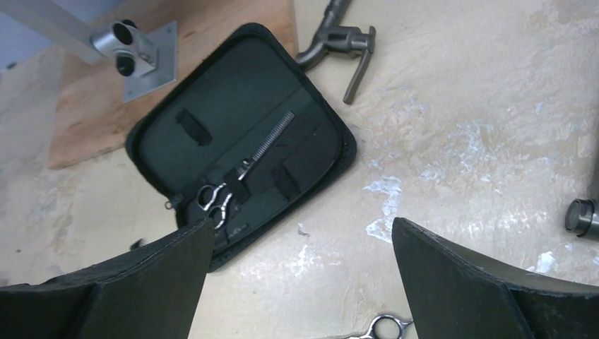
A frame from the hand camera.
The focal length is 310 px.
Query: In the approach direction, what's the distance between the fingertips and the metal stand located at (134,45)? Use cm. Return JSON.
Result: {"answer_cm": 30.3}
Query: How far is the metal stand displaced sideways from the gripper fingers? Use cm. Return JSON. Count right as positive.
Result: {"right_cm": -21.5}
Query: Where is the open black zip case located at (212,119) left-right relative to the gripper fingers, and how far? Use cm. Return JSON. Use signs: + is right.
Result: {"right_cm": -9.8}
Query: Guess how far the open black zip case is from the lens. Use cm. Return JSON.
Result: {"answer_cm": 33.2}
